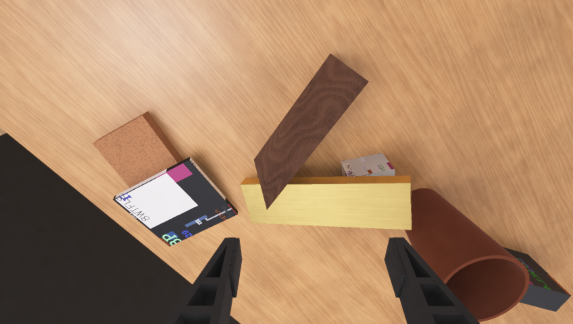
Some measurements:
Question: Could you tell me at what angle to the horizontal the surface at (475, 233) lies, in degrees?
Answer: About 85°

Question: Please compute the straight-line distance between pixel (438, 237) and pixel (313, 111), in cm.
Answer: About 14.6 centimeters

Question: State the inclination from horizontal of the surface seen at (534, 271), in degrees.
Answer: About 90°

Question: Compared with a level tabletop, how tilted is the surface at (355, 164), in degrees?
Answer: About 90°

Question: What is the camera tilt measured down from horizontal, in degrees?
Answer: About 65°

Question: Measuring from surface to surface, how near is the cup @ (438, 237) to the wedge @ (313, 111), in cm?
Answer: About 12.9 centimeters

